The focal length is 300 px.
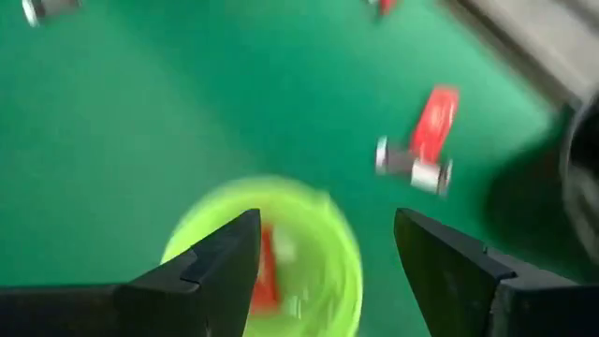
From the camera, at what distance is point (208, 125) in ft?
1.21

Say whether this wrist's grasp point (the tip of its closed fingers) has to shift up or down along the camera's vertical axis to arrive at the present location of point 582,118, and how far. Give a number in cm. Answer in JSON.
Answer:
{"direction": "up", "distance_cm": 6.1}

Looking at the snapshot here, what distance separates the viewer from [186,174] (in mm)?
352

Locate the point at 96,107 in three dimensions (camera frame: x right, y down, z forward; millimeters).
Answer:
(-260, -77, 375)

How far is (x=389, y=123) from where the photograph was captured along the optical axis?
367 mm

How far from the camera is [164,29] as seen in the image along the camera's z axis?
0.40m

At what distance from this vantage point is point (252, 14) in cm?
40.9

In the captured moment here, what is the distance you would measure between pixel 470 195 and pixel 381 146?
0.375 feet

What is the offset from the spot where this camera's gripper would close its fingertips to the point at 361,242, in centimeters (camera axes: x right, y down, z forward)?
(5.2, 6.2, 22.2)

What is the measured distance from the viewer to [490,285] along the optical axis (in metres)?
0.06

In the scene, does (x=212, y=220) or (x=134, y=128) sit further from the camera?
(x=134, y=128)

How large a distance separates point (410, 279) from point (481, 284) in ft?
0.10

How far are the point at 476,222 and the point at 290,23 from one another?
0.34 meters

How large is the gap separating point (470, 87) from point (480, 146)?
0.08 m

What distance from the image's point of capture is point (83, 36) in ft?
1.32

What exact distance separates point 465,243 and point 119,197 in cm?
37.0

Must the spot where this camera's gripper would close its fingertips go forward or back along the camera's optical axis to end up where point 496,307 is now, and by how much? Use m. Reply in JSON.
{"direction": "back", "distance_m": 0.050}

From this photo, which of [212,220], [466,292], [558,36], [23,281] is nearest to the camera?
[466,292]

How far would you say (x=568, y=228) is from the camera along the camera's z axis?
270 millimetres

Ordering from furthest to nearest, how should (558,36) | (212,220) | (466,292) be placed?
(558,36) > (212,220) > (466,292)

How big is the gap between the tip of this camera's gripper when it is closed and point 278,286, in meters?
0.20

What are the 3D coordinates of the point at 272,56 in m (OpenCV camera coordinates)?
(-0.042, -0.146, 0.392)

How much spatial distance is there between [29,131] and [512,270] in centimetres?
49.3

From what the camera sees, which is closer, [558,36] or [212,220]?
[212,220]

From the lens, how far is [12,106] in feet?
1.23

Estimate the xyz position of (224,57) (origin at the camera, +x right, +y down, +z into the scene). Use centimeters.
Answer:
(-10.5, -14.5, 39.2)
